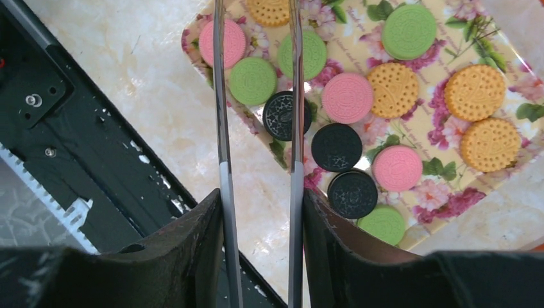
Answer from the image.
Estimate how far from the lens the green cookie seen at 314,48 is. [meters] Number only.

0.244

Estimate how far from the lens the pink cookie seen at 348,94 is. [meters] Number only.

0.243

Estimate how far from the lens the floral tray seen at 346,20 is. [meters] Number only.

0.246

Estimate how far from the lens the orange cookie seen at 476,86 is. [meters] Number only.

0.236

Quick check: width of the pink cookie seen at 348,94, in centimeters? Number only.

4.4

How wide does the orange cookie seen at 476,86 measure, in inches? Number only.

2.0

